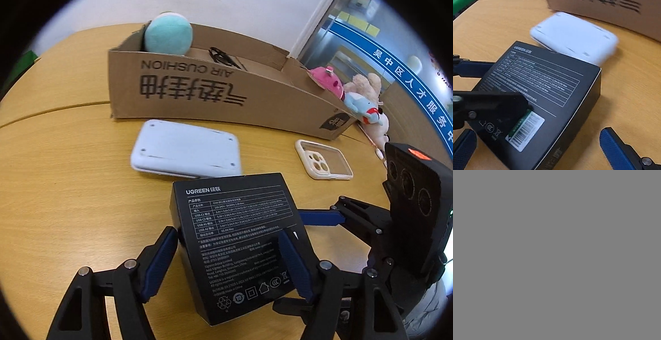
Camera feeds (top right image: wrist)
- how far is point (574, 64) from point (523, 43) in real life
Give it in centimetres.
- Roughly 6.2 cm
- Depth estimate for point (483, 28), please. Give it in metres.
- Roughly 0.297 m
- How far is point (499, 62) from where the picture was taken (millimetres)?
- Roughly 147 mm
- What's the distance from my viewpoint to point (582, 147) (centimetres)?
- Roughly 12.2 cm
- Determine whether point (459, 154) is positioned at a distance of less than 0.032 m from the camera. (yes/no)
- No
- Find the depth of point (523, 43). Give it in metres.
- Roughly 0.150 m
